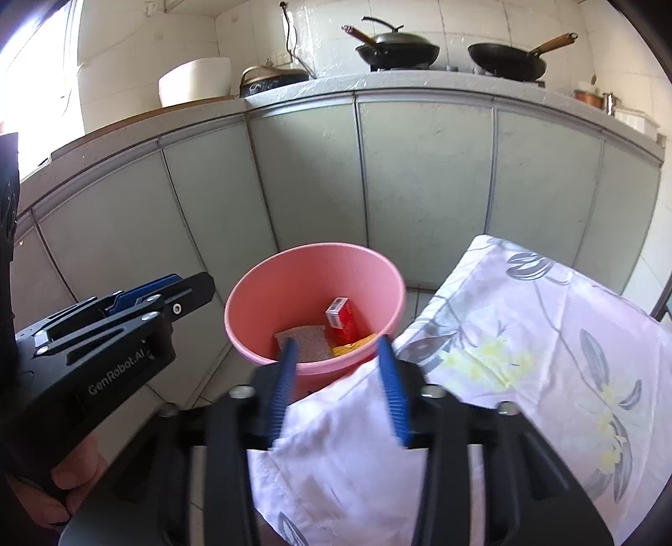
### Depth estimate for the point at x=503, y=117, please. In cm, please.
49.6 cm from the camera.

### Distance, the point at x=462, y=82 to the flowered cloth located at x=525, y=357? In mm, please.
Somewhere around 663 mm.

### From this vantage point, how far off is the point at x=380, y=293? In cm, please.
Roughly 37.4 cm.

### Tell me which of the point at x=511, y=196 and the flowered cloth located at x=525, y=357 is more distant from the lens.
It's the point at x=511, y=196.

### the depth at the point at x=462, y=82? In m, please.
Somewhere near 0.474 m.

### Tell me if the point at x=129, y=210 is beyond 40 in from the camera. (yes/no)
no

